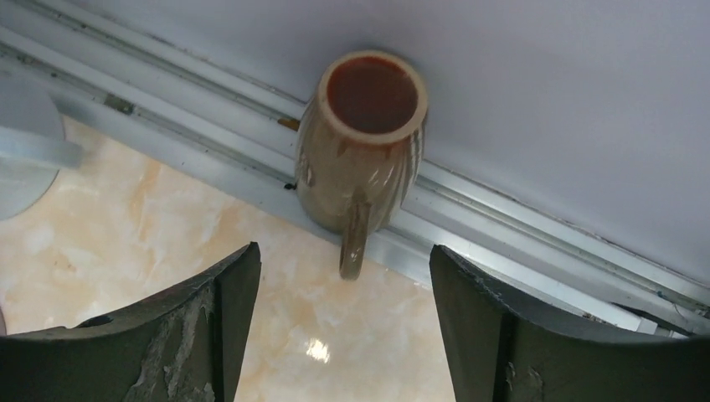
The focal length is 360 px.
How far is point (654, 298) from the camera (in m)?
0.234
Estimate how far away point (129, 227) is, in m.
0.198
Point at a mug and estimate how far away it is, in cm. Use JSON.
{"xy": [361, 129], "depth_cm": 14.0}
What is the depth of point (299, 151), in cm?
16.7
